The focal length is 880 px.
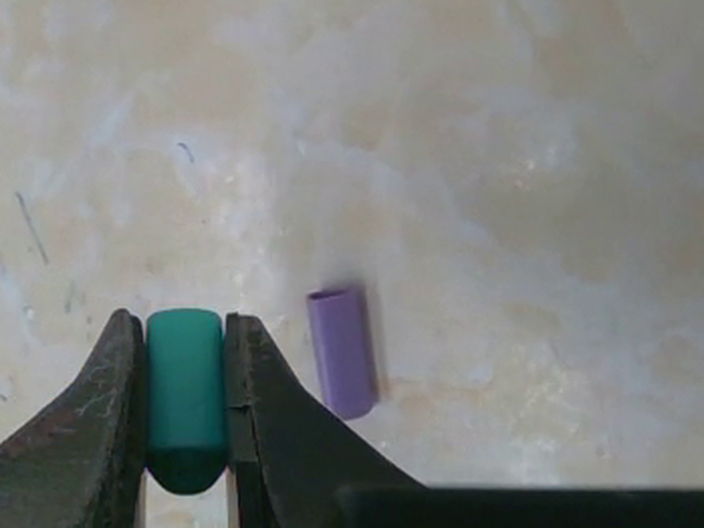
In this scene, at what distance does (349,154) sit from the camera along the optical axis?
21.0cm

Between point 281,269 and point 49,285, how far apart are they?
85mm

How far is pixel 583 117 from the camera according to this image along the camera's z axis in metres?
0.185

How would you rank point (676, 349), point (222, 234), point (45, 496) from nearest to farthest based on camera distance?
point (45, 496), point (676, 349), point (222, 234)

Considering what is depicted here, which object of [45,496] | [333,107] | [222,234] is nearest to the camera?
[45,496]

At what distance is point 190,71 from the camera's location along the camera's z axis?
0.738 ft

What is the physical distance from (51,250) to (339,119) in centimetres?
10.7

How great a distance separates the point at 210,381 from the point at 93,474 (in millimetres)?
46

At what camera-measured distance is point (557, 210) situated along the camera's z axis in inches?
7.52

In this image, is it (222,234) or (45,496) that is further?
(222,234)

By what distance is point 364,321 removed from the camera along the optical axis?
21.6 centimetres

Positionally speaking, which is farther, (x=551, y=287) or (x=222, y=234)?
(x=222, y=234)

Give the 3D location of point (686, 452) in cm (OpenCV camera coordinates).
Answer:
(6.6, 3.8, 18.9)

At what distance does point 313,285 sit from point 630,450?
0.261ft

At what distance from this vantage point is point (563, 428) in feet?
0.654

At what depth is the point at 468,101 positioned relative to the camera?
0.195 metres

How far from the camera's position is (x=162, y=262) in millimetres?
241

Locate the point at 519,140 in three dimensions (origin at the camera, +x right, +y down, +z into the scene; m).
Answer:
(0.035, -0.027, 0.192)

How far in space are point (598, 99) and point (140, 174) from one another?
0.122 metres

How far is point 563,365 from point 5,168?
0.574 feet

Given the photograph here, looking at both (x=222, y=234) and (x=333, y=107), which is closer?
(x=333, y=107)

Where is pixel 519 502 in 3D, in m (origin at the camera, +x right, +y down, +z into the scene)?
(0.006, 0.009, 0.037)

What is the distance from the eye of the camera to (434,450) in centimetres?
21.4
